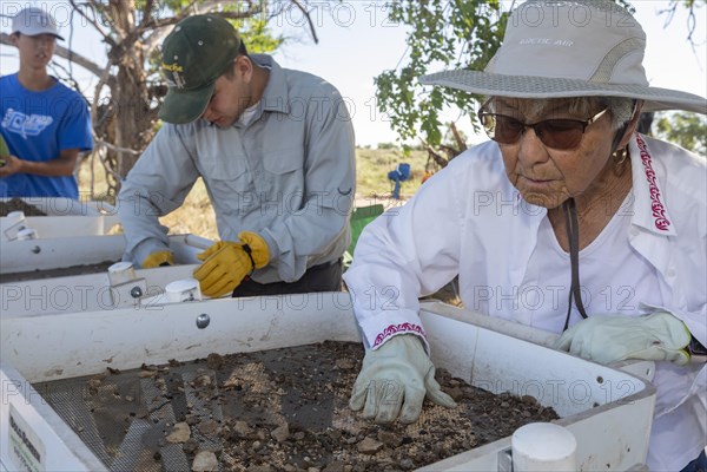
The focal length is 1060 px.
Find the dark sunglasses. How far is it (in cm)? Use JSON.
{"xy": [541, 129], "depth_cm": 143.4}
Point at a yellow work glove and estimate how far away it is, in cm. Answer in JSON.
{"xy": [230, 263], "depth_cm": 192.7}
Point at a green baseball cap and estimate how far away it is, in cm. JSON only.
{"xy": [196, 64], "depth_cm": 200.5}
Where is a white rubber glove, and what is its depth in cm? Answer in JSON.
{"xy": [628, 339], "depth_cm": 139.0}
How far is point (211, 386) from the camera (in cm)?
145.7
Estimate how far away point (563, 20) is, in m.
1.438
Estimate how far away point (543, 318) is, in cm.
157.2
